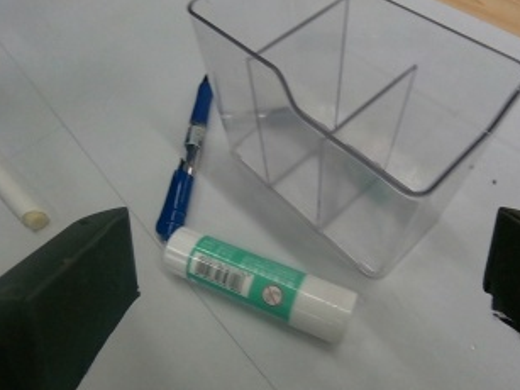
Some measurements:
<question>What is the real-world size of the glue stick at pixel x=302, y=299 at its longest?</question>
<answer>9.6 centimeters</answer>
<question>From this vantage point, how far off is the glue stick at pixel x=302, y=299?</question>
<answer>16.8 centimeters</answer>
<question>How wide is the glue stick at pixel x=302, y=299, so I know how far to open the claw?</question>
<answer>2.2 centimeters</answer>
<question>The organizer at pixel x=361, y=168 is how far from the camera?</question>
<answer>13.0 centimeters</answer>
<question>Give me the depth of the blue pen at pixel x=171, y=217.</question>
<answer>21.2 centimeters</answer>
